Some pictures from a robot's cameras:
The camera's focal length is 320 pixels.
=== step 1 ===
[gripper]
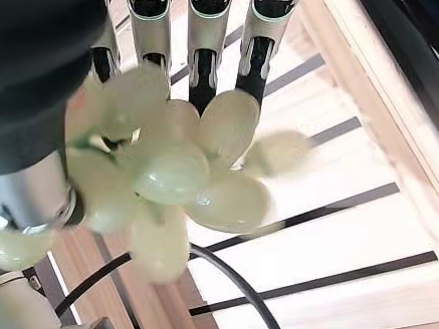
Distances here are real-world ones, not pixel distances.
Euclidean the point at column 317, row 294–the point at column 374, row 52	0.263 m
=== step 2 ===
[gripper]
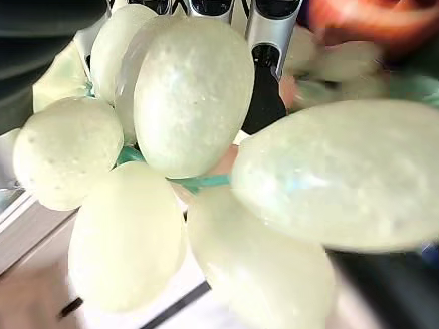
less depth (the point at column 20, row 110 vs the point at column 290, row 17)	The point at column 20, row 110
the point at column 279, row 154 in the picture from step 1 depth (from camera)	0.140 m
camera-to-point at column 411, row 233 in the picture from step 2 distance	0.079 m
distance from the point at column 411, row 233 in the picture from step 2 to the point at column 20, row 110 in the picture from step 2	0.095 m
